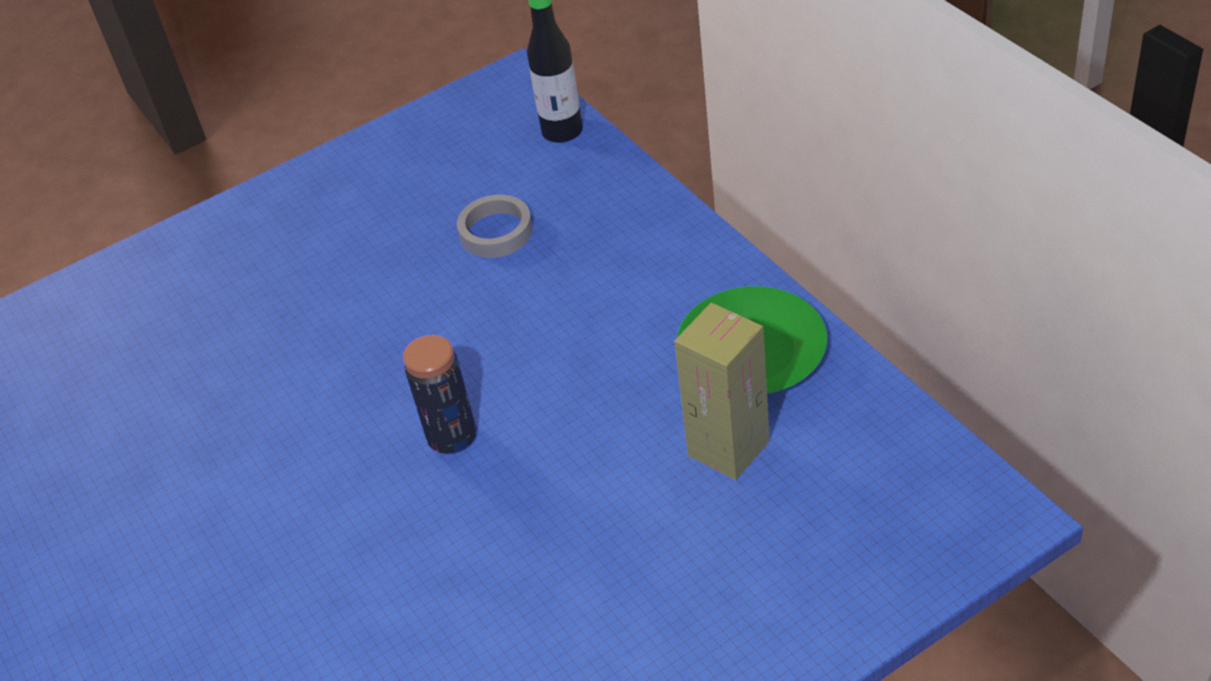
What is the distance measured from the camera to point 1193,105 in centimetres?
320.4

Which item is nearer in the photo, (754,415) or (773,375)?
(754,415)

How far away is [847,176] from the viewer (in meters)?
2.343

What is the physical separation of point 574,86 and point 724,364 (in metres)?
0.676

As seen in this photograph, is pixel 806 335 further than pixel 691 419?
Yes

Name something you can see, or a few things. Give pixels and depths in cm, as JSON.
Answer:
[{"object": "box", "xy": [723, 390], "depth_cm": 159.8}, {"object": "jar", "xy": [439, 393], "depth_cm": 169.6}]

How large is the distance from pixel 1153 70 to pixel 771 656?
69.35 inches

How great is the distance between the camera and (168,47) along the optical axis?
3.322 meters

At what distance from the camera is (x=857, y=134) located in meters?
2.259

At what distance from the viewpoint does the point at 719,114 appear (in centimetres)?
261.1

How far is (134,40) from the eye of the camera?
3266mm

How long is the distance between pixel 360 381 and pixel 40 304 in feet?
1.624

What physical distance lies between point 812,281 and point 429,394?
1.082 meters

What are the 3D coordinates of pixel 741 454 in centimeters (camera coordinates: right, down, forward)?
(15.0, 12.6, 168.4)

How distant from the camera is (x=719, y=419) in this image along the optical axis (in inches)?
64.56

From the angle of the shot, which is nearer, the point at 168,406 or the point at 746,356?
the point at 746,356

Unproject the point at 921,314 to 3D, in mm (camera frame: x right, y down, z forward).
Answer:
(487, -40, 2353)

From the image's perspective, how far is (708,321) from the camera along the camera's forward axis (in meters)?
1.611
